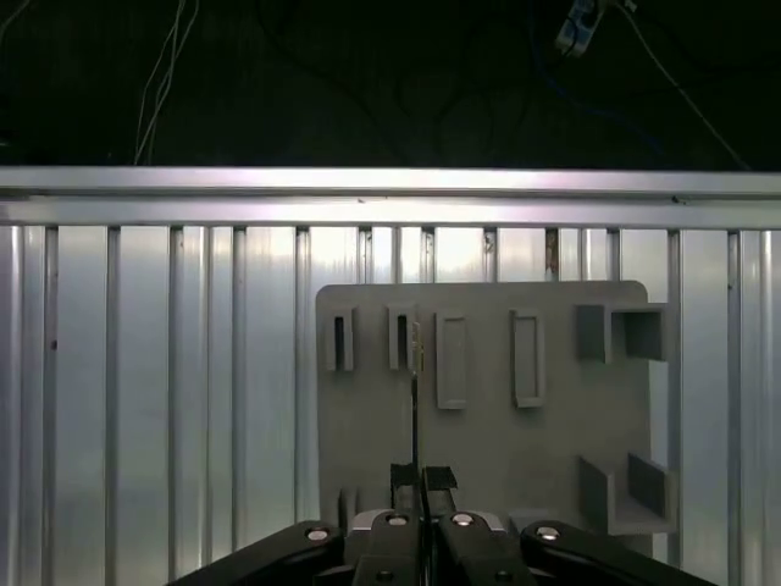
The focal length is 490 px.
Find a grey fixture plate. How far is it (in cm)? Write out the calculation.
Location: (488, 454)
Edges: (318, 411), (648, 407)
Apparent size = √((648 - 318)² + (411 - 407)²) = 330 px
True size ≈ 20.6 cm
Distance = focal length · true size / apparent size = 490 · 20.6 / 330 = 30.6 cm
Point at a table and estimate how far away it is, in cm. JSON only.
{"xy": [147, 403], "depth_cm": 30.3}
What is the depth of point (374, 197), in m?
0.311
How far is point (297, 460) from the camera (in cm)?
30.5
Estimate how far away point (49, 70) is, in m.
1.138
